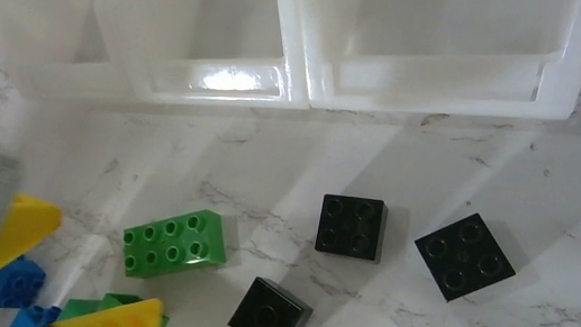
Does the green lego at <185, 242> fit in 2 cm of space side to side? Nope
Let me know the length of the green lego at <185, 242>. It measures roughly 6.4 cm.
what is distance of the blue lego at <32, 319> to the camera 29.3 cm.
